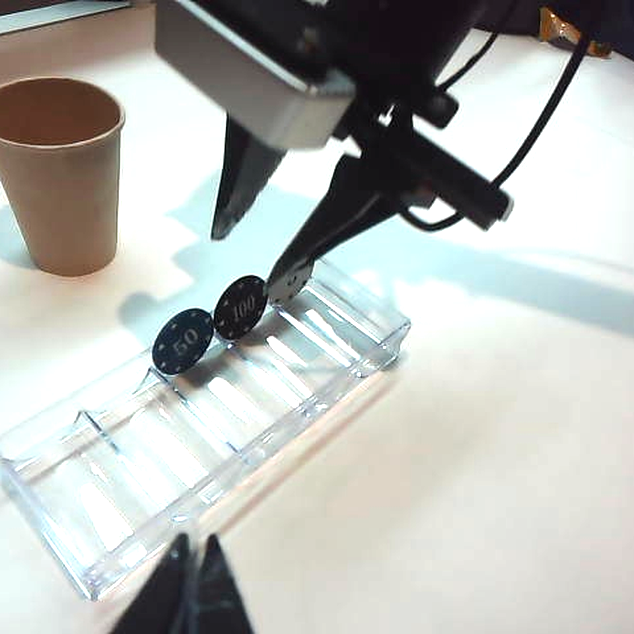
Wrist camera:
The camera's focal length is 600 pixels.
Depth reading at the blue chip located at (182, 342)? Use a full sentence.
The camera's distance to the blue chip located at (182, 342) comes out to 0.299 m.

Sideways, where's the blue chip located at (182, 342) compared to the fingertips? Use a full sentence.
Relative to the jaws, the side-to-side position of the blue chip located at (182, 342) is 0.028 m to the left.

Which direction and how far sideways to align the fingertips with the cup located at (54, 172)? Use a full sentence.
Laterally, the cup located at (54, 172) lies away from the gripper tips by 0.090 m to the left.

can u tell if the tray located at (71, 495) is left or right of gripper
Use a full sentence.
Relative to the end effector, the tray located at (71, 495) falls on the left.

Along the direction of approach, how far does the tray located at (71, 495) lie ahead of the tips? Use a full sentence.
Counting only the direction the gripper points, the tray located at (71, 495) is ahead of the jaw tips by 0.126 m.

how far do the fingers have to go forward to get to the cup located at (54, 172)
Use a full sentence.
The cup located at (54, 172) lies ahead of the gripper tips, along the gripper axis, by 0.227 m.

